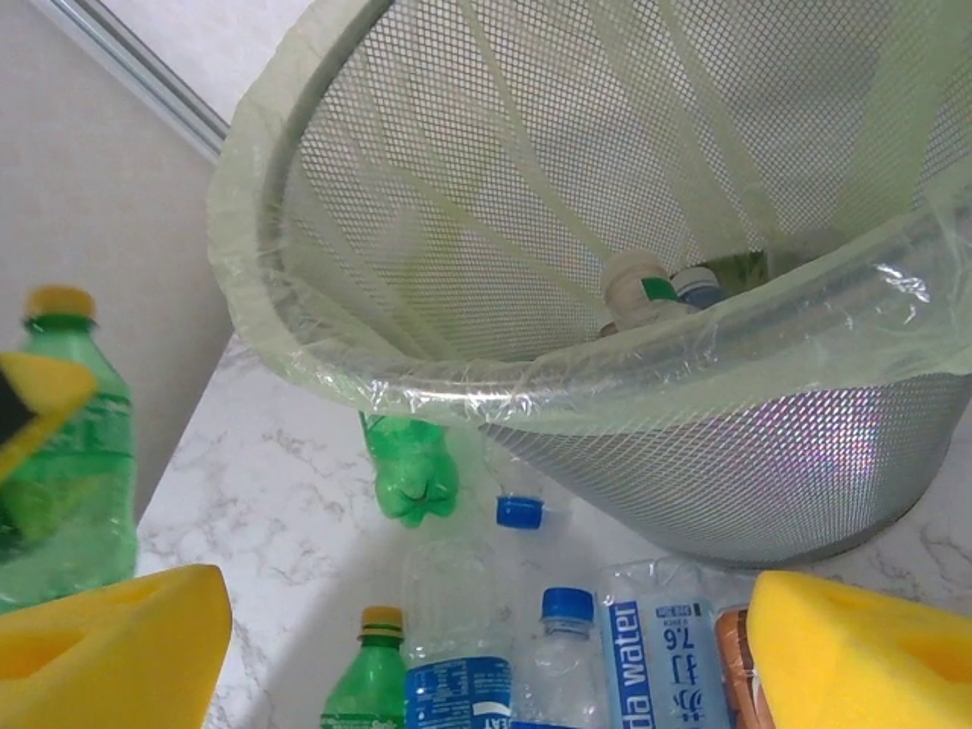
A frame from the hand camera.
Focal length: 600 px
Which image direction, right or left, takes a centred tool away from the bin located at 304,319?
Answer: right
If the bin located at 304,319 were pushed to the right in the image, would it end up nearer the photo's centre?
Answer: yes
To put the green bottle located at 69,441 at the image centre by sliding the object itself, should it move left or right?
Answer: right
